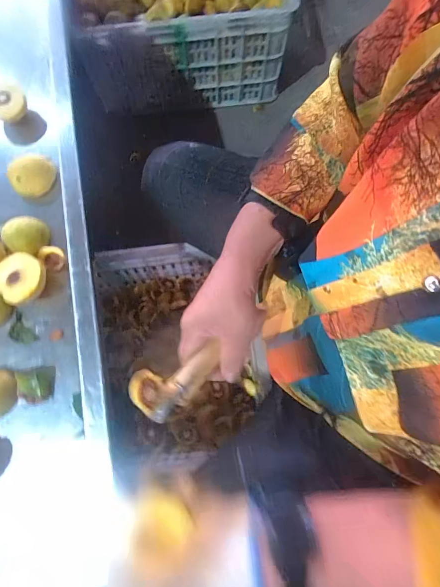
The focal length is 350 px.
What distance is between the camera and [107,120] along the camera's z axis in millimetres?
950

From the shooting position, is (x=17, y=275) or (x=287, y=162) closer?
(x=287, y=162)

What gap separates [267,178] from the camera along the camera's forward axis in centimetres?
31.9

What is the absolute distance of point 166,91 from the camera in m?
0.87

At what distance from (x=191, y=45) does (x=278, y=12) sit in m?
0.20

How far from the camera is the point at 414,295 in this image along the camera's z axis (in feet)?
0.72

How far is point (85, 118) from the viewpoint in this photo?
93.1 cm

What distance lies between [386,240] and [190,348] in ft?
0.60

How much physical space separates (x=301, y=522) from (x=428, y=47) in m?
0.34

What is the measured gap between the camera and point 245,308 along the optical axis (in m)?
0.31

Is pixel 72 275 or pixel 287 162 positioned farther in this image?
pixel 72 275

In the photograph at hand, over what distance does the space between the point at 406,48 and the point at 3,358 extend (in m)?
0.50

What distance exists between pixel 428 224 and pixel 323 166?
0.13 m

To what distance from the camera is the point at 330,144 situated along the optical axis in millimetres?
302

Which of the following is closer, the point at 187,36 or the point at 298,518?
the point at 298,518

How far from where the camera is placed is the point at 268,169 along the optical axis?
323 millimetres

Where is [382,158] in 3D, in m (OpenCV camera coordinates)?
(0.111, -0.093, 0.238)

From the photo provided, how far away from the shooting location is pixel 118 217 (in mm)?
1167

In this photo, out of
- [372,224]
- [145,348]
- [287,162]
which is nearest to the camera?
[372,224]

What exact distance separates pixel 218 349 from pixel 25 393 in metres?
0.25

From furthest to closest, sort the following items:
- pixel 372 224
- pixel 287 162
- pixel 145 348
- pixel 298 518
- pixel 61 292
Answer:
pixel 145 348 > pixel 61 292 > pixel 287 162 > pixel 298 518 > pixel 372 224

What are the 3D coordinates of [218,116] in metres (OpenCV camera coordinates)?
(-0.008, -0.523, 0.982)

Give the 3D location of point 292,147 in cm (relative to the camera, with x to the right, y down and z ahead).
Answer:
(6.6, -13.6, 31.6)
